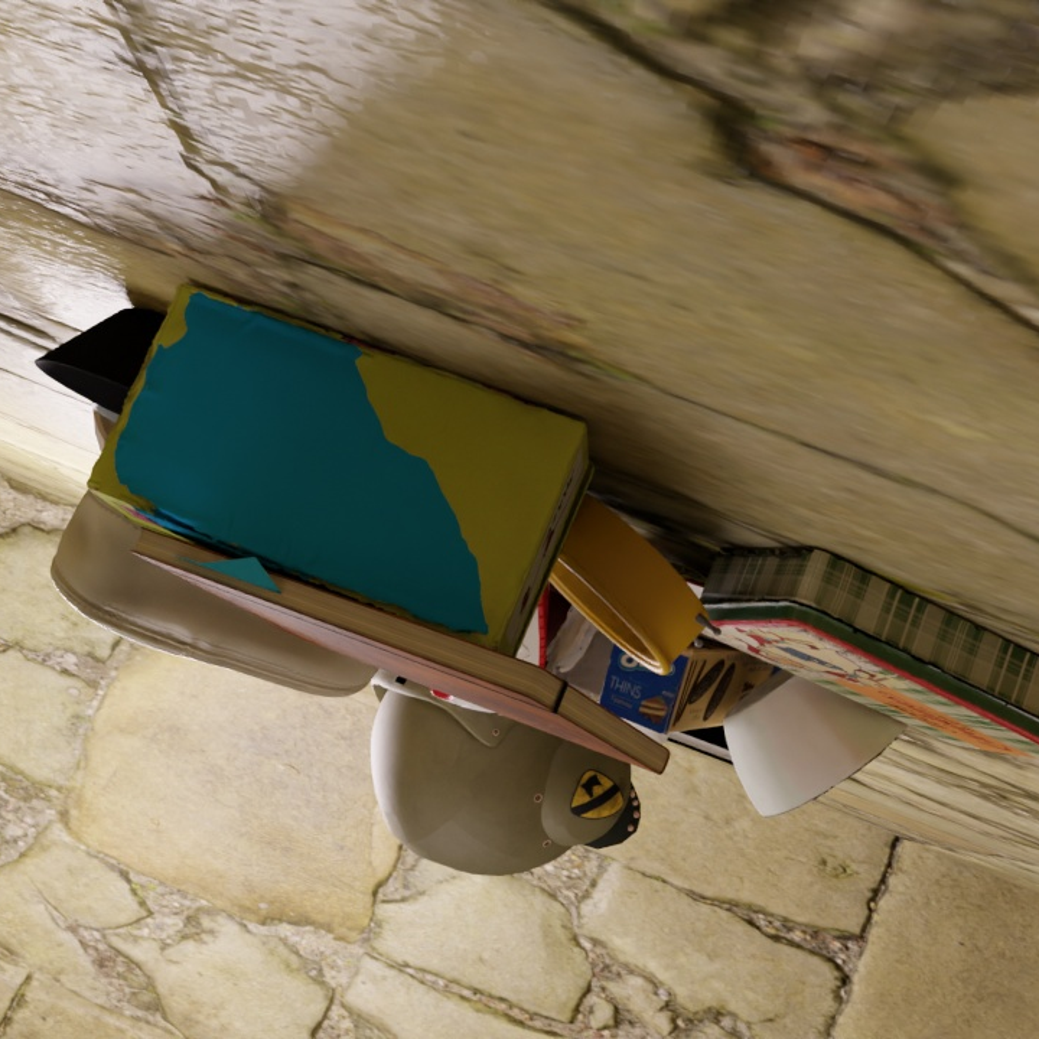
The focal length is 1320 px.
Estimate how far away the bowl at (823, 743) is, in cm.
84.5
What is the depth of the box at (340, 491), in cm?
65.3
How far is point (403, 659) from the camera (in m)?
0.634
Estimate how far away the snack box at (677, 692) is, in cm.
90.7
